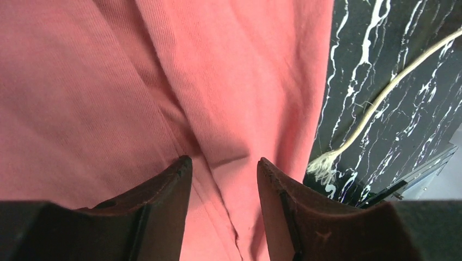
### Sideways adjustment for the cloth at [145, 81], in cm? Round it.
Left by 3 cm

